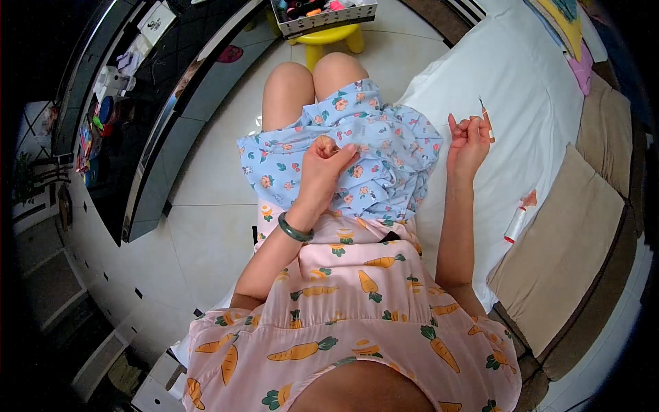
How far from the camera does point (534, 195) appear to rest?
47.1cm

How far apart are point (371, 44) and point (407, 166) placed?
2.239 ft

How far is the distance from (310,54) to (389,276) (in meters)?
0.716

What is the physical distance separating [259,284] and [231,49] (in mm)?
1012

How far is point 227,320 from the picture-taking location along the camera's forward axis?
233mm

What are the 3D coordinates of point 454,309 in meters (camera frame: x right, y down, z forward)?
(0.179, 0.168, 0.250)

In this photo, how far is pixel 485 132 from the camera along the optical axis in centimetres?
29.8

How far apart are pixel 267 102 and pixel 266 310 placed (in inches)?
13.92

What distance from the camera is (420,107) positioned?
43.2 cm

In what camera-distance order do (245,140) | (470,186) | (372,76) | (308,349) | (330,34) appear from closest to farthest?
(308,349) < (470,186) < (245,140) < (330,34) < (372,76)

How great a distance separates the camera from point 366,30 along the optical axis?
695 millimetres

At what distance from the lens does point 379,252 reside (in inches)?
14.17

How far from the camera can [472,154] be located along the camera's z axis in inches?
11.82

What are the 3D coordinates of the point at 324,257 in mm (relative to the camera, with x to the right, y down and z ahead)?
(-21, 101, 354)

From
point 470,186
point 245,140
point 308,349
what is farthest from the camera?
point 245,140

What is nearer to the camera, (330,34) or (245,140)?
(245,140)

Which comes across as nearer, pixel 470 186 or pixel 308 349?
pixel 308 349

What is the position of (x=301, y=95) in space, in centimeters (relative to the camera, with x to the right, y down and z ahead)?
(-6.3, -18.5, 34.8)

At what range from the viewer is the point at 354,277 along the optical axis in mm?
331

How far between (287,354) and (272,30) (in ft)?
3.573

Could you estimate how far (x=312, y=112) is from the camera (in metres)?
0.358

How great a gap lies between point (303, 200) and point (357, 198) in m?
0.111

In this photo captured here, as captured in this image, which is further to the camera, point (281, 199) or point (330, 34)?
point (330, 34)
